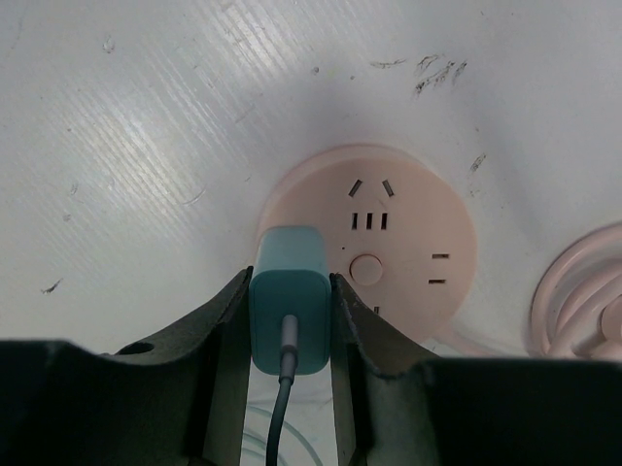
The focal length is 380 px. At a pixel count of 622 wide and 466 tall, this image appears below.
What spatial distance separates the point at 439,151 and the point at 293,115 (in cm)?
7.2

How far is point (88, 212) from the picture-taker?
18.2 cm

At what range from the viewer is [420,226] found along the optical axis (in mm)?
177

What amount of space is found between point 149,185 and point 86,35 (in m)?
0.066

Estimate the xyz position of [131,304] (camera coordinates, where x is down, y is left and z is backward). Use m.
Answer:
(0.036, 0.094, -0.199)

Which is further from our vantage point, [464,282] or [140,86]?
[464,282]

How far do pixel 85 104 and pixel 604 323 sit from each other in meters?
0.298

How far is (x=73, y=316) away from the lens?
200 mm

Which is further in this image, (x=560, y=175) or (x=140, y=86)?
(x=560, y=175)

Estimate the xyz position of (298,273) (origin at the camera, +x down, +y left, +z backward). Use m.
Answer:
(0.013, 0.004, -0.127)

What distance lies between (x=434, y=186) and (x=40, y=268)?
19.8cm

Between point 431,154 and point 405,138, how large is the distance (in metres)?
0.016

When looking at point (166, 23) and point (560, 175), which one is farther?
point (560, 175)

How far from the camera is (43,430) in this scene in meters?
0.030

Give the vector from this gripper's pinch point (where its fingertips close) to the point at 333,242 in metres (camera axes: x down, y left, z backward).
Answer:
(-0.015, -0.017, -0.028)

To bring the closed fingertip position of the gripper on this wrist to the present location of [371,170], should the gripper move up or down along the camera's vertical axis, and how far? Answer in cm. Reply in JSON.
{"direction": "up", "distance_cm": 4.7}

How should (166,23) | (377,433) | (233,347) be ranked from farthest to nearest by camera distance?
(166,23)
(233,347)
(377,433)

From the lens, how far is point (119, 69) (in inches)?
6.37

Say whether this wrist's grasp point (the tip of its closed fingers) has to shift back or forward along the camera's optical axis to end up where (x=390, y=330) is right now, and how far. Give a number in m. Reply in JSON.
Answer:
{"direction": "back", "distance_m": 0.054}

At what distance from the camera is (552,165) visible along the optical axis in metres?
0.188

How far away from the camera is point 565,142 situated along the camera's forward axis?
184mm

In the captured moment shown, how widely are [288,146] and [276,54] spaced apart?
0.039 metres

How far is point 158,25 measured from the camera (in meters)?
0.157

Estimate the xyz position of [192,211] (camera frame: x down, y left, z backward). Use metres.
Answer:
(-0.012, 0.057, -0.185)

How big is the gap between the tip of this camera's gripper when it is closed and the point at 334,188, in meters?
0.048

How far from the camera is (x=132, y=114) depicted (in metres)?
0.168

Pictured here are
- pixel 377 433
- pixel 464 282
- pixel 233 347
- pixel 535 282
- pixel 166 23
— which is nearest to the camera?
pixel 377 433
